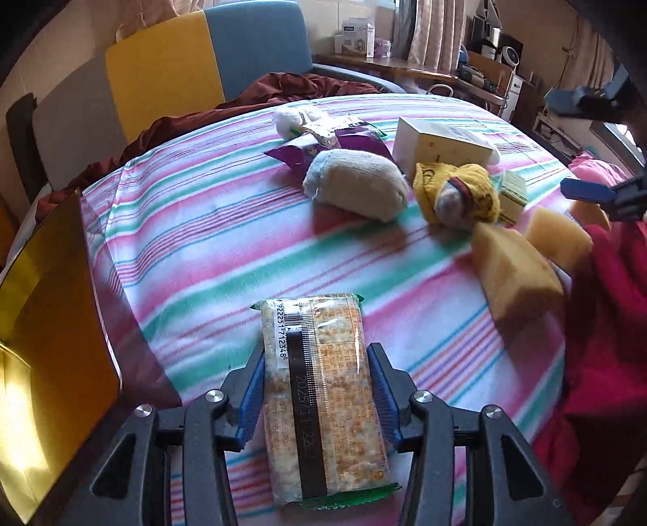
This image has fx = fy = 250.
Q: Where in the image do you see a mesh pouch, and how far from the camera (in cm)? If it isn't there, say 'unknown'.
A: unknown
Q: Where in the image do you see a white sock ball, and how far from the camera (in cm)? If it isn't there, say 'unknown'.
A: (356,184), 17.0 centimetres
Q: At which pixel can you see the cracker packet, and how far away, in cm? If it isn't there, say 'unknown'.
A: (320,397), 9.7 centimetres
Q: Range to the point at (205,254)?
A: Approximately 17.0 centimetres.
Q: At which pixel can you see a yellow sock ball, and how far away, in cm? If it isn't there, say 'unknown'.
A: (457,194), 15.4 centimetres
